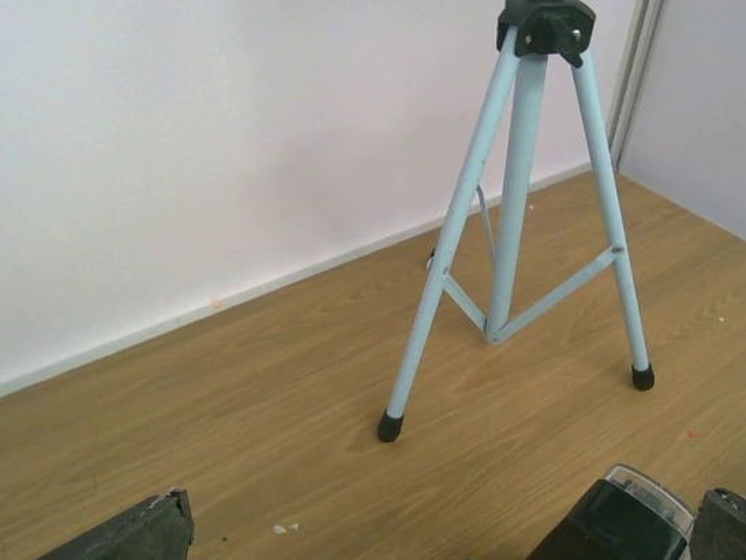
Are the jaws nearer the stand at (x=535, y=28) or the tripod feet at (x=389, y=429)? Answer in JSON.
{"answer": "stand"}
